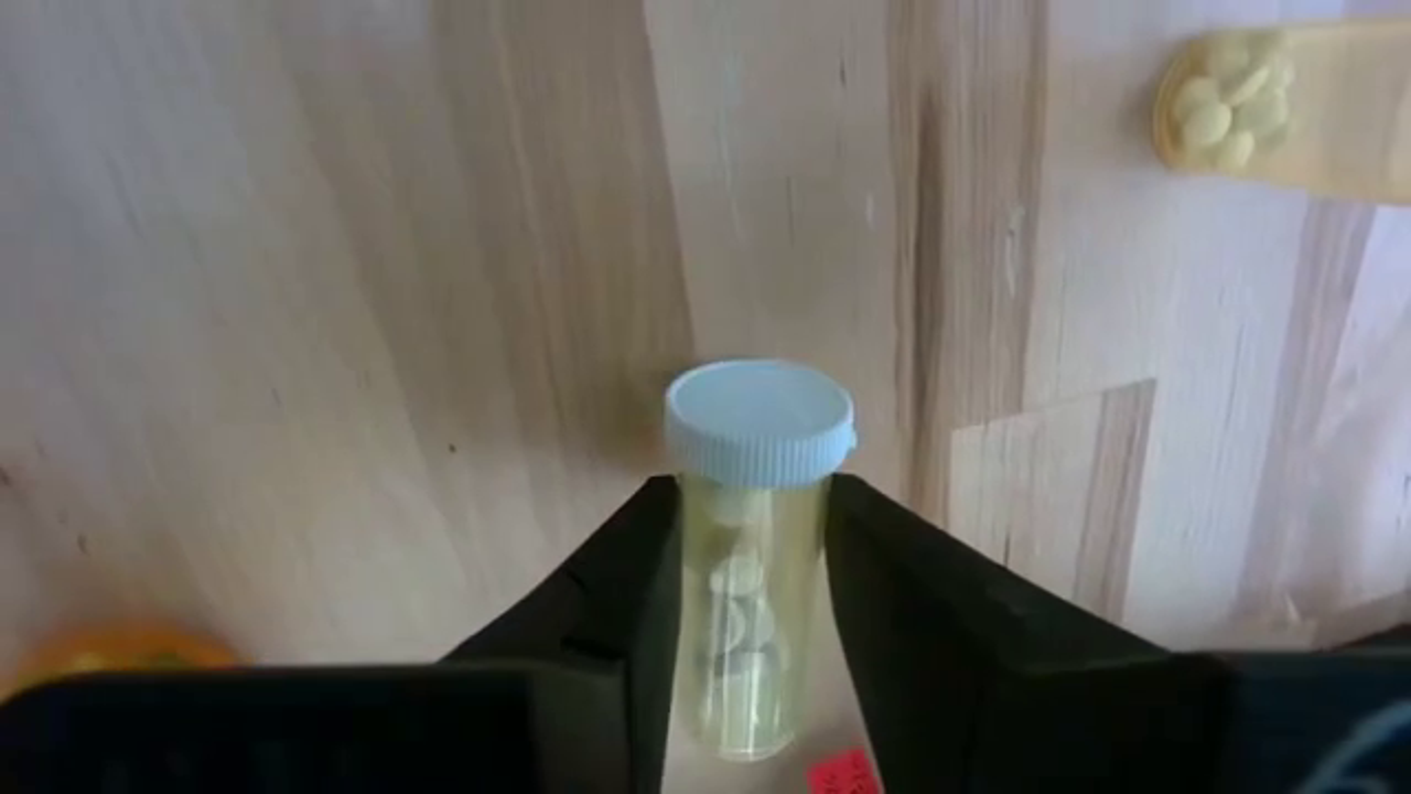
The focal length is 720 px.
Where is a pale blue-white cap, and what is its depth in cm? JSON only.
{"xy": [761, 433], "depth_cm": 9.0}
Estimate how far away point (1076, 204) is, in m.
0.109
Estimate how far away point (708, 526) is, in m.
0.100
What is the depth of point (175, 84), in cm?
7.6
